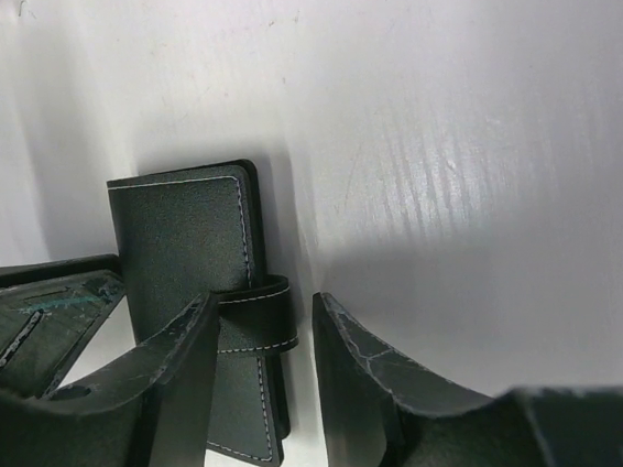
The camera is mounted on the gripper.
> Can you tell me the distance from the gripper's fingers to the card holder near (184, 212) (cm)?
4.4
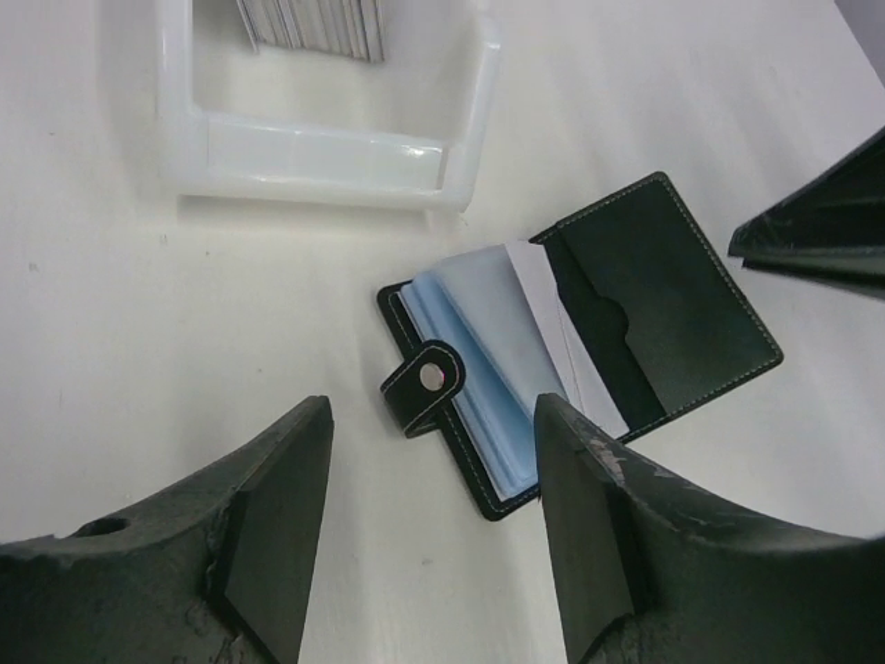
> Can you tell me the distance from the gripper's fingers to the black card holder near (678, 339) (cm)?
15.6
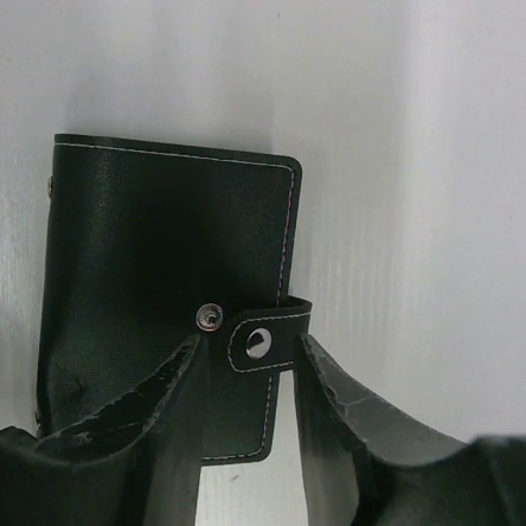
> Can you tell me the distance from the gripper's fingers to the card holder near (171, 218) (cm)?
4.4
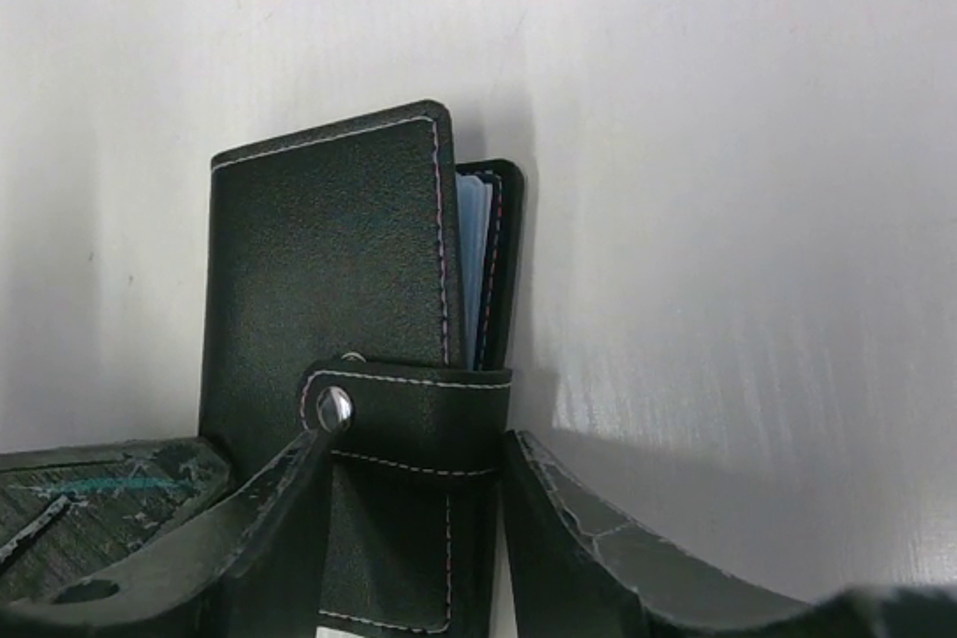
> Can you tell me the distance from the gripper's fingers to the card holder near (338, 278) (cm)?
3.8
